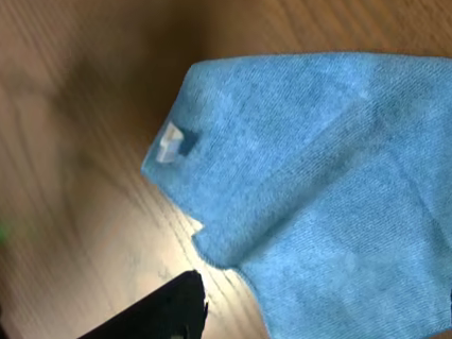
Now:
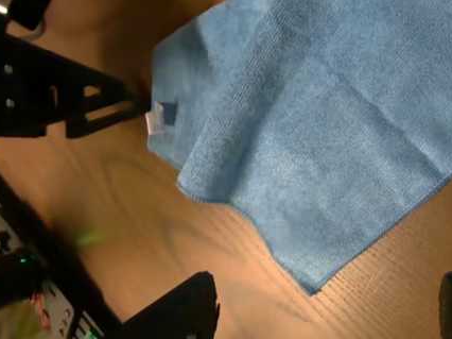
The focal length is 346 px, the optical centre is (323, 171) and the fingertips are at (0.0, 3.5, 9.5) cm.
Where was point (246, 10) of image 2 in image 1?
[327, 75]
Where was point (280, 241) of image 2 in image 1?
[286, 324]
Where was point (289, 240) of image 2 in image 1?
[298, 326]
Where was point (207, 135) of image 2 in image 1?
[253, 202]
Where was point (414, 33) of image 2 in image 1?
out of view
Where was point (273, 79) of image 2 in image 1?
[343, 163]
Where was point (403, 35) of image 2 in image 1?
out of view
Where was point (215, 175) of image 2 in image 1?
[244, 244]
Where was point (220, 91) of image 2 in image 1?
[263, 144]
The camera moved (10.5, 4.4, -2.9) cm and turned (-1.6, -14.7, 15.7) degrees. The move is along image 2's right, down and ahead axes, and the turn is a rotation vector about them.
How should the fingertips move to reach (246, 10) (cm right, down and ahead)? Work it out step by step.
In image 1: (327, 75)
Lens distortion: small
Corrected for the turn = (327, 75) rotated by (1.6, 14.7, -15.7) degrees = (388, 52)
Disparity in x = 388 - 246 = 142 px
Pixels from centre = 388 - 323 = 65 px
Depth = (focal length * move right - pixels from centre * move ahead) / disparity = (346 * 10.5 - 65 * (-2.9)) / 142 = (3633 - (-188.5)) / 142 = 3821.5 / 142 = 26.9 cm
Right of the camera: about -6.0 cm
Down from the camera: about -12.7 cm
Offset = (right, down, depth) - fingertips = (-6.0, -12.7, 26.9) - (0.0, 3.5, 9.5) = (-6.0, -16.2, 17.4) cm
Between the fingers? no
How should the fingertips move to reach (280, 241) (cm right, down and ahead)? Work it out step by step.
In image 1: (286, 324)
Lens distortion: small
Corrected for the turn = (286, 324) rotated by (1.6, 14.7, -15.7) degrees = (416, 308)
Disparity in x = 416 - 280 = 136 px
Pixels from centre = 416 - 323 = 93 px
Depth = (focal length * move right - pixels from centre * move ahead) / disparity = (346 * 10.5 - 93 * (-2.9)) / 136 = (3633 - (-269.7)) / 136 = 3902.7 / 136 = 28.7 cm
Right of the camera = (x - centre x) * depth / focal length = (280 - 323) * 28.7 / 346 = -3.6 cm
Down from the camera = (y - centre y) * depth / focal length = (241 - 171) * 28.7 / 346 = 5.8 cm
Offset = (right, down, depth) - fingertips = (-3.6, 5.8, 28.7) - (0.0, 3.5, 9.5) = (-3.6, 2.3, 19.2) cm
Between the fingers? no
